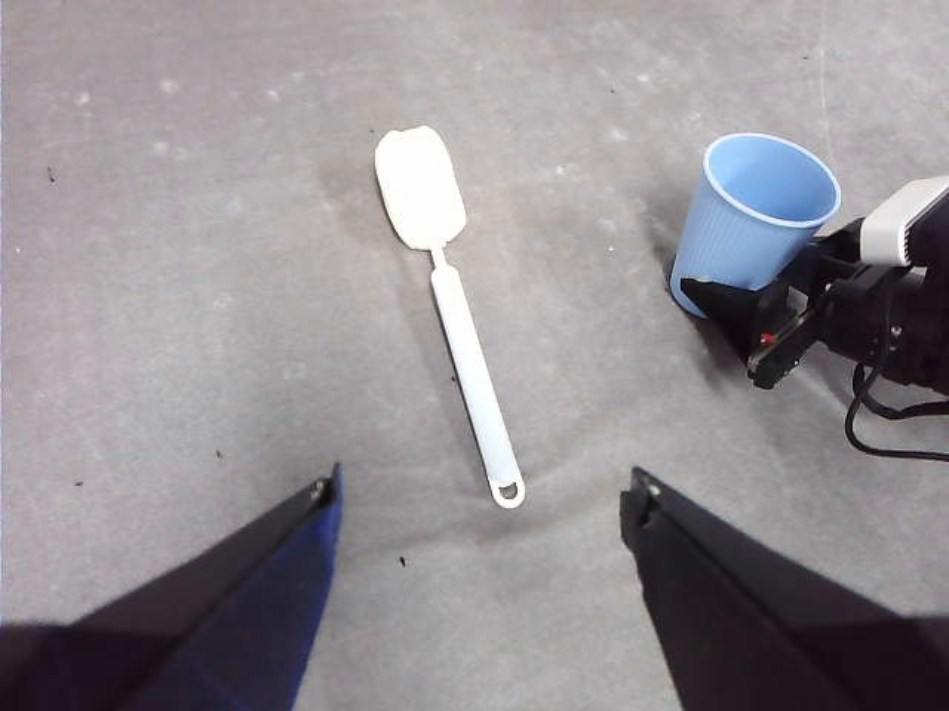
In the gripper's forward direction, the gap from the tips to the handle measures 253 mm.
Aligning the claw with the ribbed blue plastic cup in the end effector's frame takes 185 mm to the right and 17 mm up.
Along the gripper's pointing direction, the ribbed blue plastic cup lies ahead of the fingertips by 342 mm.
